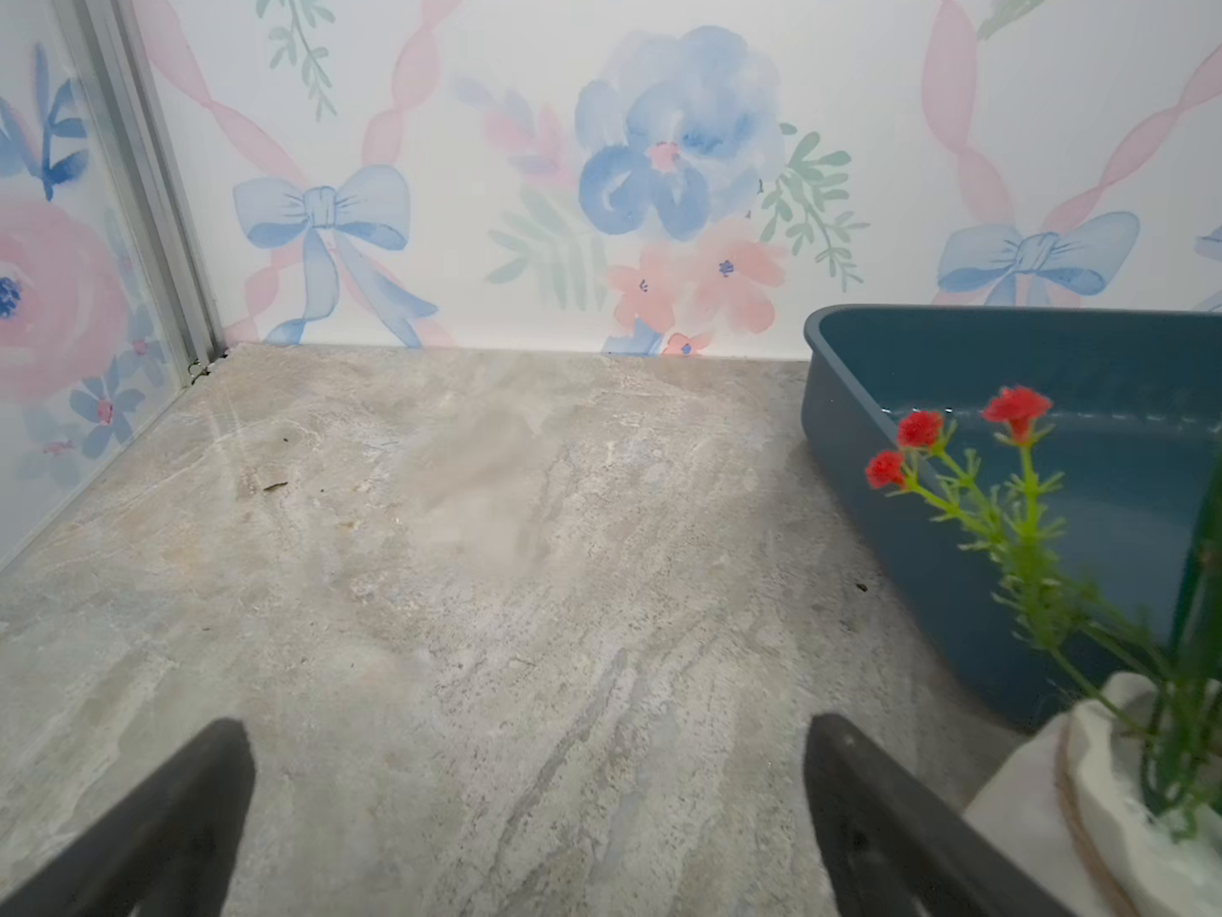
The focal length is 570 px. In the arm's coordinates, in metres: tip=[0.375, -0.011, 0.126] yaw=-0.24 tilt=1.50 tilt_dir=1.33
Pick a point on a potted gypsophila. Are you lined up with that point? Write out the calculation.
Potted gypsophila: pixel (1178, 798)
Spot straight below the gripper: below the picture
Gap right in the picture ≈ 0.150 m
Gap up in the picture ≈ 0.014 m
Picture right, in the arm's axes = (cos(yaw), sin(yaw)) = (cos(-0.24), sin(-0.24)) = (0.971, -0.238)
Picture up, in the arm's axes = (-sin(yaw), cos(yaw)) = (0.238, 0.971)
Move = gap right × picture right + gap up × picture up = 0.150 × (0.971, -0.238) + 0.014 × (0.238, 0.971) = (0.149, -0.022) m
New position = tip + move = (0.375, -0.011) + (0.149, -0.022) = (0.524, -0.033) m
Length of the move = √(0.149² + (-0.022)²) = 0.151 m
Lined up (within 0.02 m)? 0.151 ≥ 0.02, so no
